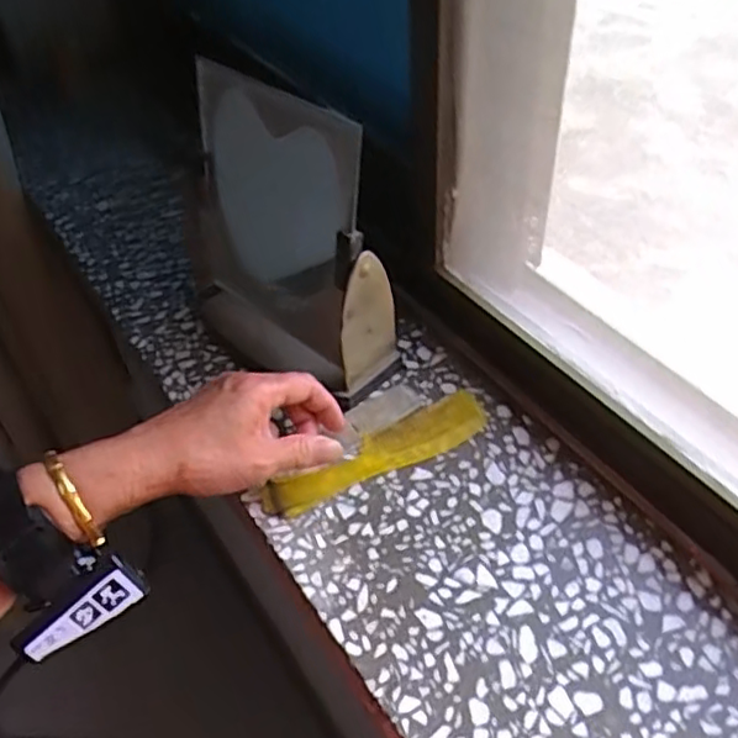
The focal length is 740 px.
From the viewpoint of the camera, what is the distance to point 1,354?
1.14m

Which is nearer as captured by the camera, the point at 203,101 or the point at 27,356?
the point at 203,101

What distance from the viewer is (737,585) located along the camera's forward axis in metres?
0.41

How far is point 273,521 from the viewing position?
454 mm

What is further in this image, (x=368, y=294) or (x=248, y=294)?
(x=248, y=294)

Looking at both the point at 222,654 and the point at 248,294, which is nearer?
the point at 248,294

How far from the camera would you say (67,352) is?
1.14 metres

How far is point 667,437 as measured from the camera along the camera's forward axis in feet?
1.39

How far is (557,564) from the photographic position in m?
0.42

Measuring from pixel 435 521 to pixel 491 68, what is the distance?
26.6cm

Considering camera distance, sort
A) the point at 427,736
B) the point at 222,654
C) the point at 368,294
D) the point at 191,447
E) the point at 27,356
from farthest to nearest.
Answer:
the point at 222,654 → the point at 27,356 → the point at 368,294 → the point at 191,447 → the point at 427,736

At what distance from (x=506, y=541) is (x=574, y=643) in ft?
0.22

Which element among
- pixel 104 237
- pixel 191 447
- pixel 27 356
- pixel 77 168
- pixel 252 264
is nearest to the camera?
pixel 191 447

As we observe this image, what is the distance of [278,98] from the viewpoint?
16.97 inches

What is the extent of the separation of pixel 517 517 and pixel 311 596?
0.428 ft

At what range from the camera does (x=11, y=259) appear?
38.00 inches

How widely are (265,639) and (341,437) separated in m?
1.04

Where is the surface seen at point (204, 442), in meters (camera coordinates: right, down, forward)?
(-0.091, 0.040, 0.410)

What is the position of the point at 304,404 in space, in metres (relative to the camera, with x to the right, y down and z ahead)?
(-0.041, 0.022, 0.476)

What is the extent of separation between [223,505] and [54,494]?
99.9 centimetres

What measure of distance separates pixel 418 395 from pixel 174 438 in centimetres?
18.1

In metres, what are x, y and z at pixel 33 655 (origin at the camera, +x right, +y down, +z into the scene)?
(-0.178, 0.152, 0.395)

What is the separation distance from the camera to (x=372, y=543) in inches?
17.39
